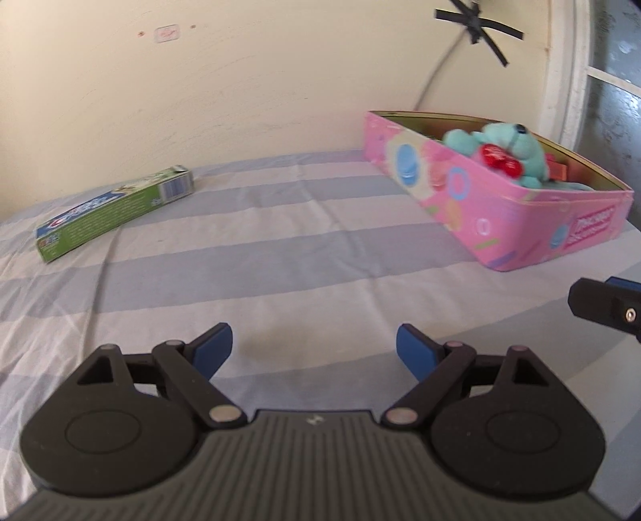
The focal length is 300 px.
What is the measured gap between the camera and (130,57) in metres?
0.29

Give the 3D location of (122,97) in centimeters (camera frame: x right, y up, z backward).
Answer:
(-27.5, 23.4, -31.9)

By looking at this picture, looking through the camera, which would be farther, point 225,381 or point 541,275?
point 541,275

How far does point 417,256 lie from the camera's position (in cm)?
22.2

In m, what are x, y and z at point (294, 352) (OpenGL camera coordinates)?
(-0.011, -0.051, -0.159)

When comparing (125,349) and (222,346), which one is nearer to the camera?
(222,346)

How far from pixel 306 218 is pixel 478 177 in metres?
0.15

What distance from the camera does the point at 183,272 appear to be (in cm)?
21.3

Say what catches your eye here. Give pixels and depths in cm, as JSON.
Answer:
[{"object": "striped sheet", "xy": [281, 241], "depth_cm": 24.1}, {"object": "green toothpaste box", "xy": [114, 211], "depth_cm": 26.2}]

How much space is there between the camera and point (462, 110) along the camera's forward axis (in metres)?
0.45

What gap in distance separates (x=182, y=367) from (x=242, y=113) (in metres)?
0.40

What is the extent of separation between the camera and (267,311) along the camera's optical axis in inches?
7.19

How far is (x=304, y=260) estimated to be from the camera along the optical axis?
0.725 feet

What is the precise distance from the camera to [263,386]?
0.14 m

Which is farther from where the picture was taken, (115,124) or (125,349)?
(115,124)

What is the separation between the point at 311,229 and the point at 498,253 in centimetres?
15.5

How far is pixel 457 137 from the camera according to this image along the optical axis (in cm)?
21.9

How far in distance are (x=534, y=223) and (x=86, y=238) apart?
1.339 feet
